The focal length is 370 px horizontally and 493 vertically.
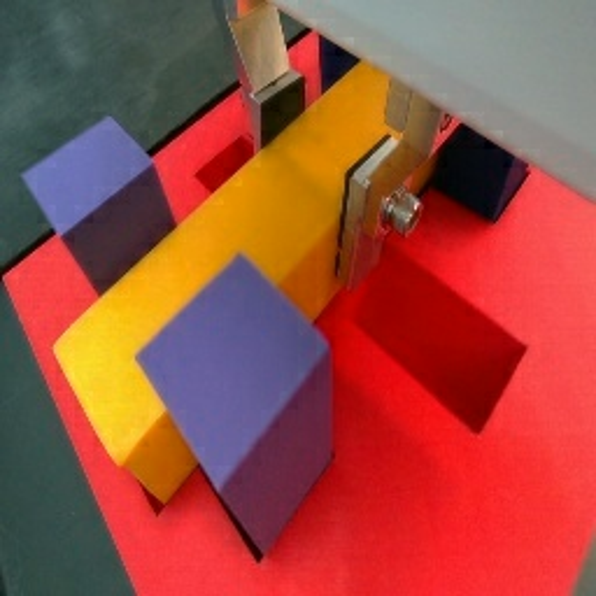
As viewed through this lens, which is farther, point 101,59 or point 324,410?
point 101,59

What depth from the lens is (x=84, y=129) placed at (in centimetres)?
28.5

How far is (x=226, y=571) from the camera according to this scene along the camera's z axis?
4.18 inches

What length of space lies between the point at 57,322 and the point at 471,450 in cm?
17.0

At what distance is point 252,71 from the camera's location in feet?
0.404

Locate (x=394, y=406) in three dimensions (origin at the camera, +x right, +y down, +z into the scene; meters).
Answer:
(0.035, 0.027, 0.124)

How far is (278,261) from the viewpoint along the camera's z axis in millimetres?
110

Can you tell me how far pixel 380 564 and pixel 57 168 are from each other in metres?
0.136

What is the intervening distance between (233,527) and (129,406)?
4.4 cm

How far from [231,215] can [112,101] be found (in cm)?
23.6

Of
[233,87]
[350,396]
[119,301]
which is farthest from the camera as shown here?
[233,87]

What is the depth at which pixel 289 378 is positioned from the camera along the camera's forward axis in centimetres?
7.1

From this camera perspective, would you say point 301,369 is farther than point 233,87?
No

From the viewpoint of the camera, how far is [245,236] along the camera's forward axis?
116 millimetres

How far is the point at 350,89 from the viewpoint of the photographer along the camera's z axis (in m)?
0.148

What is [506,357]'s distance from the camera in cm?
13.7

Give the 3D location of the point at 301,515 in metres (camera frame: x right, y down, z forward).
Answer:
(0.003, 0.049, 0.111)

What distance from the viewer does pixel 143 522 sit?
0.382 ft

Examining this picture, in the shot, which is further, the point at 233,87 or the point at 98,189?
the point at 233,87

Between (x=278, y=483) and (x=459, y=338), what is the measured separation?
0.328ft

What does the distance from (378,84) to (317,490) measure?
11.9 centimetres

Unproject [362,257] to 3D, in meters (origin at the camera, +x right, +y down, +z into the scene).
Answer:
(0.024, -0.011, 0.123)

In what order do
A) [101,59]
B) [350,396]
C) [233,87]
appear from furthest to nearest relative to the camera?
[233,87] → [101,59] → [350,396]
